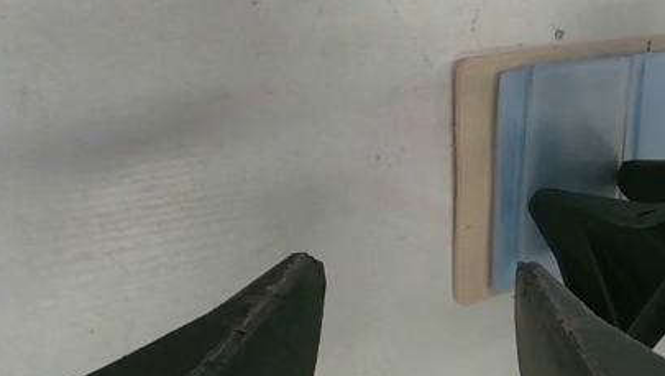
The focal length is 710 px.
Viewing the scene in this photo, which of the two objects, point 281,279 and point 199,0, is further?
point 199,0

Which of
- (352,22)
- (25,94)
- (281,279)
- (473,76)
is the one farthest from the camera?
(473,76)

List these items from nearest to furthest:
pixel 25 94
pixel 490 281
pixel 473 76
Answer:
pixel 25 94 < pixel 473 76 < pixel 490 281

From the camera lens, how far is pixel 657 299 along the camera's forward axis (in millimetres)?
204

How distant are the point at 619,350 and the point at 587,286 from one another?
18.1 cm

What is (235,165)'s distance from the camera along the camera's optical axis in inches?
9.78

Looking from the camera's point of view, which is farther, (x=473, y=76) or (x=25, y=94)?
(x=473, y=76)

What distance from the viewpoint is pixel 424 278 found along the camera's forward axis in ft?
0.95

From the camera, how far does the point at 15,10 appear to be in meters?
0.21

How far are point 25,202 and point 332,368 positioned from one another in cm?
12.7

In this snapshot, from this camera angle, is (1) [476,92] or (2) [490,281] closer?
(1) [476,92]

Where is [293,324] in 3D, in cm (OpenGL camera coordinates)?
(-0.6, -2.3, -12.5)

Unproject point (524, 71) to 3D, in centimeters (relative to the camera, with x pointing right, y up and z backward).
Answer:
(7.8, 4.7, -28.0)

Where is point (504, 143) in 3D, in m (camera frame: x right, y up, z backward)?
(0.071, 0.018, -0.284)

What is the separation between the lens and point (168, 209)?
24.4cm

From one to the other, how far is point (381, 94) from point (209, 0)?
0.225ft

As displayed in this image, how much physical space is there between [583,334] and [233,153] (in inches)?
6.66

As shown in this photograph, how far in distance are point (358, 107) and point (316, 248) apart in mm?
55

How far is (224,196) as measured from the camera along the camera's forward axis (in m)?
0.25

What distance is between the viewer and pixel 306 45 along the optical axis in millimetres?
246

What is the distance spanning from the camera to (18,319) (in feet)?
0.78

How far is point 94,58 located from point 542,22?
16.7cm

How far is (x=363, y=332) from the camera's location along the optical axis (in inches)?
11.27
